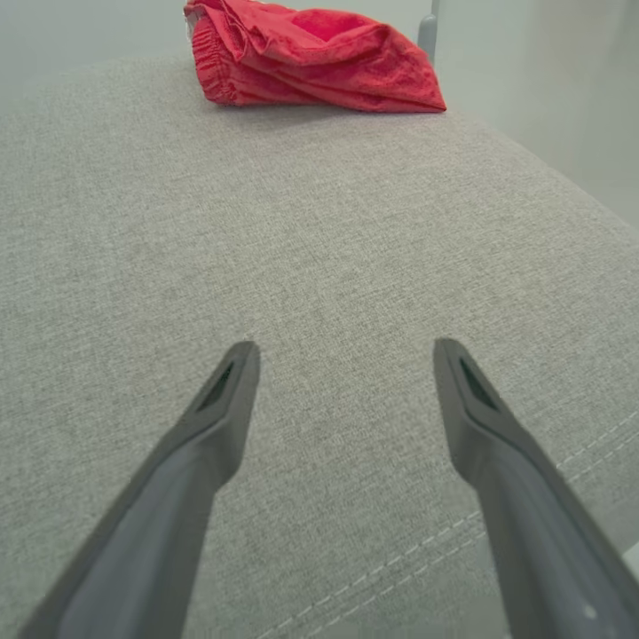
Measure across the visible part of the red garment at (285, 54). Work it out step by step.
Physical size ≈ 15.4 cm
Endpoints: (193, 50), (427, 61)
Size in the image = √((427 - 193)² + (61 - 50)²) = 234 px
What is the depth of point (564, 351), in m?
0.19
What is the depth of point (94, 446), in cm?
15.4
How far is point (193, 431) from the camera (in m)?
0.08
